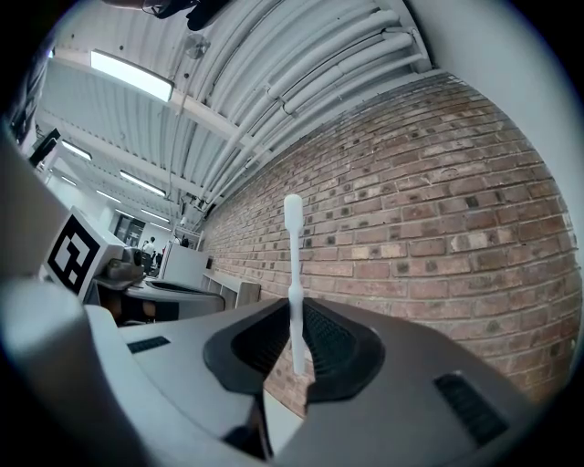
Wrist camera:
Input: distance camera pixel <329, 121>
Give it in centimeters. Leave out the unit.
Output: 86
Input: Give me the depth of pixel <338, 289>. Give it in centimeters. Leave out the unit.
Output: 45
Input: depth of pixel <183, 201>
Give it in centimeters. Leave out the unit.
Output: 270
